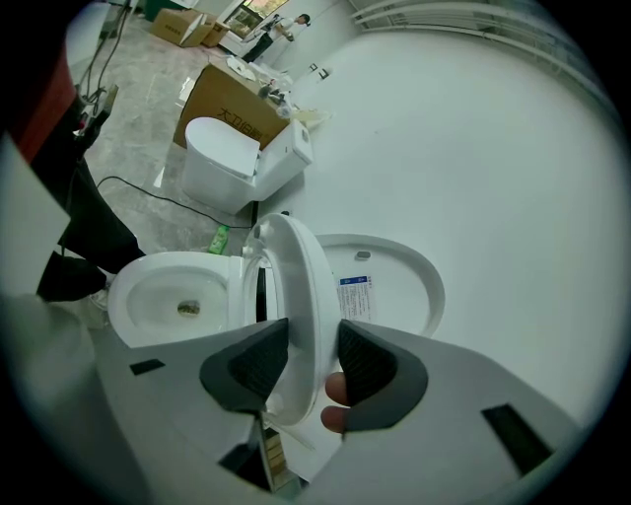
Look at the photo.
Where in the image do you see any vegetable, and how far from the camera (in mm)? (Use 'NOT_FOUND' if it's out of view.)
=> NOT_FOUND
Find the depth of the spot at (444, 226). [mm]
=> 350 millimetres
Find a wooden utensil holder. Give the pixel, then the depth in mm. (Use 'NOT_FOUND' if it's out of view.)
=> NOT_FOUND
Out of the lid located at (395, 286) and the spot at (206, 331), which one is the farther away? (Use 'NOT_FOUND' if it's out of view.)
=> The spot at (206, 331)
